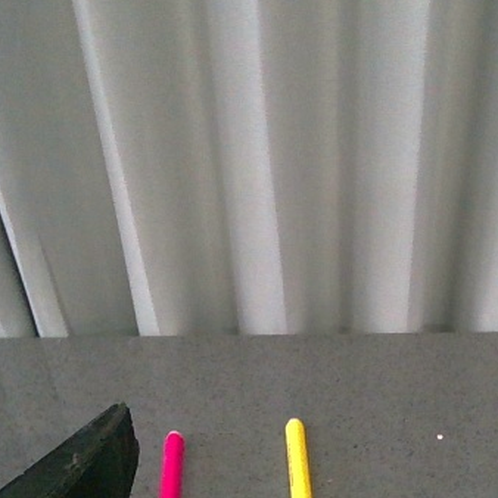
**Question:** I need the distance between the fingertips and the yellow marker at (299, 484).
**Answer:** 15 in

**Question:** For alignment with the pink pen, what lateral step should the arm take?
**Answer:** Left by 5 in

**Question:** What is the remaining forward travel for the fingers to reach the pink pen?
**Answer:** 9 in

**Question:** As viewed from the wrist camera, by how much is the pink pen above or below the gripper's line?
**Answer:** Down by 11 in

